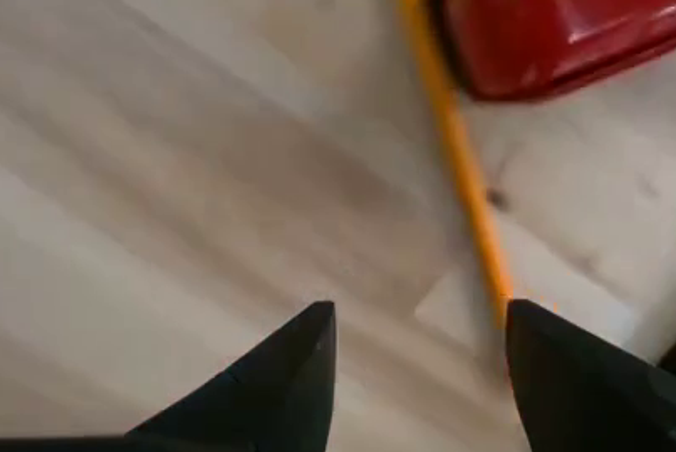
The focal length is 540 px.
The axial distance from the jaws to the orange pencil @ (453, 153) is 74 mm.
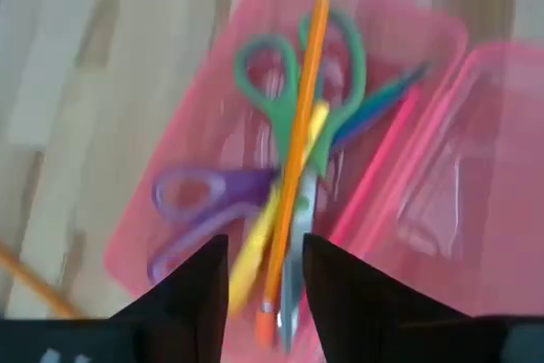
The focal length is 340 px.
The axial distance from the jaws to the box lid @ (482, 178) is 79 mm.
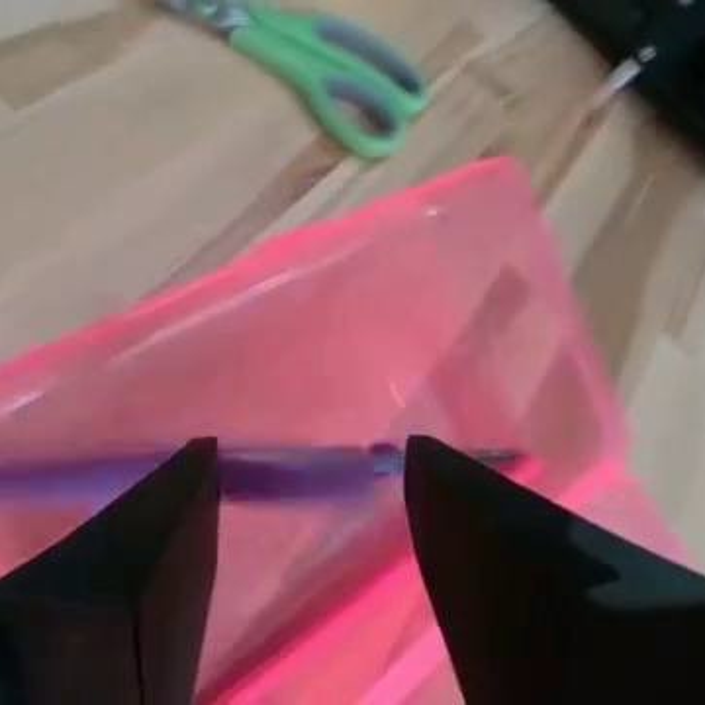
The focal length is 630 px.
The axial distance from the jaws to the pink tray @ (408, 353) is 144 mm.
